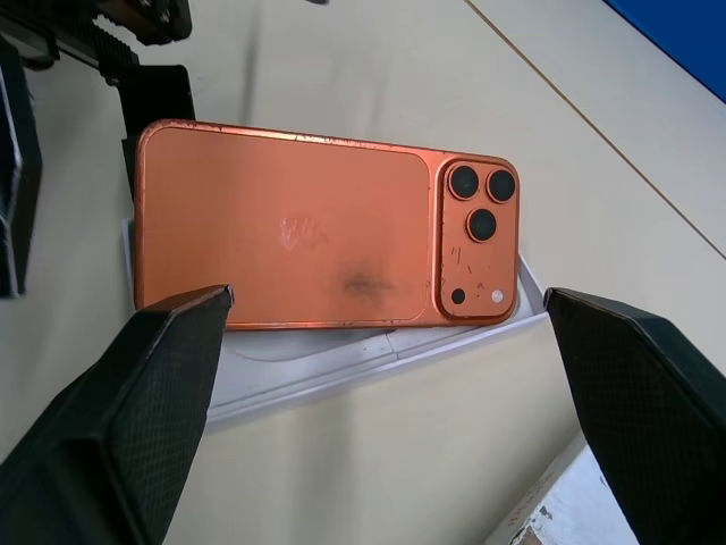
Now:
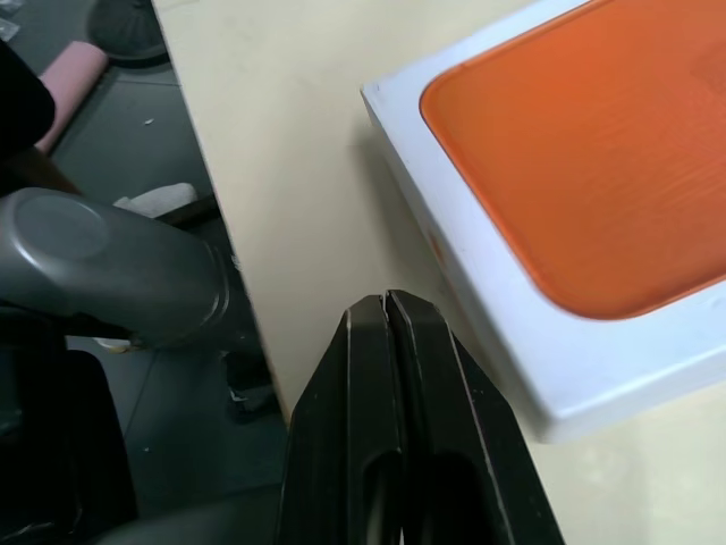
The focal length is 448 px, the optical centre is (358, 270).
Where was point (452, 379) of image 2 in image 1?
on the gripper
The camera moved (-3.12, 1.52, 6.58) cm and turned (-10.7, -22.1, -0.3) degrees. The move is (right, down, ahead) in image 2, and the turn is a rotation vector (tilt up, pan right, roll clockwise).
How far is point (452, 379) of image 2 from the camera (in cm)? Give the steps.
In image 1: it moves with the camera, so can't triangulate
Estimated depth ≈ 6.5 cm
